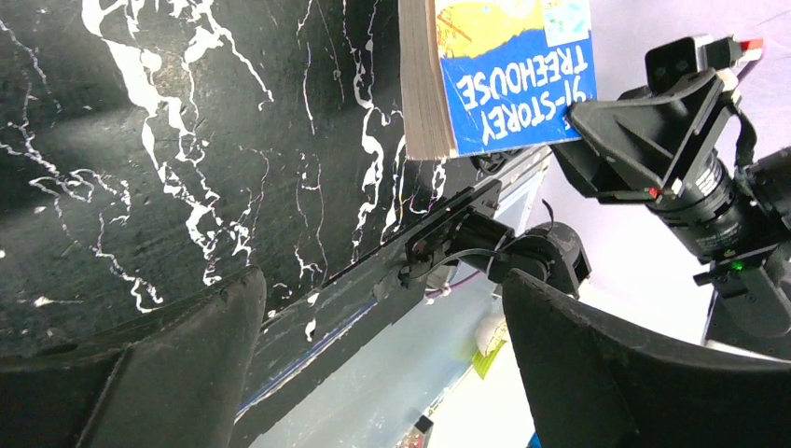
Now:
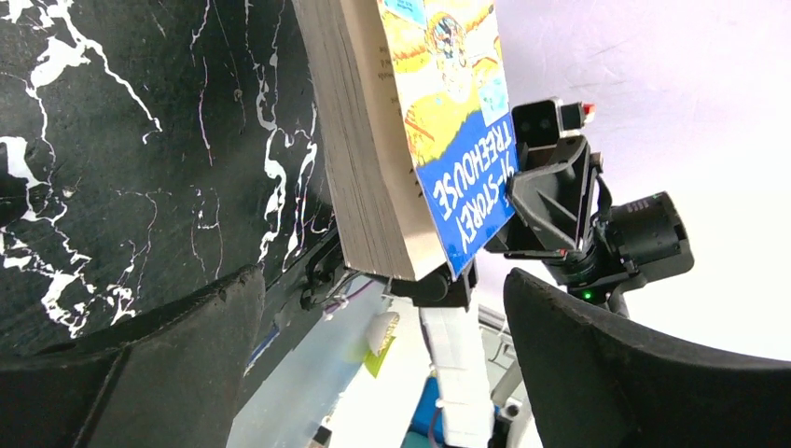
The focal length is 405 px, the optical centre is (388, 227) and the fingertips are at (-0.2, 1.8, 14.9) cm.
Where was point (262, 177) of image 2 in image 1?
[360, 151]
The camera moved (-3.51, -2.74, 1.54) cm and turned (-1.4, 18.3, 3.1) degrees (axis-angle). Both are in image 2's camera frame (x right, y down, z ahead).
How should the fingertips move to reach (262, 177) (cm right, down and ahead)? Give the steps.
In image 1: (360, 151)
Lens distortion: small
Without the rotation = (360, 151) rotated by (1.4, -18.3, -3.1) degrees = (217, 140)
Disparity in x = 217 - 262 = -45 px
Pixels from centre = 217 - 388 = -171 px
Depth = (focal length * move right - pixels from centre * move ahead) / disparity = (405 * (-3.51) - (-171) * 1.54) / (-45) = (-1421.55 - (-263.34)) / (-45) = -1158.21 / (-45) = 25.7 cm
Right of the camera = (x - centre x) * depth / focal length = (262 - 388) * 25.7 / 405 = -8.0 cm
Down from the camera = (y - centre y) * depth / focal length = (177 - 227) * 25.7 / 405 = -3.2 cm
Offset = (right, down, depth) - fingertips = (-8.0, -3.2, 25.7) - (-0.2, 1.8, 14.9) = (-7.8, -5.0, 10.8) cm
If I closed now, would that point be between the fingertips? no
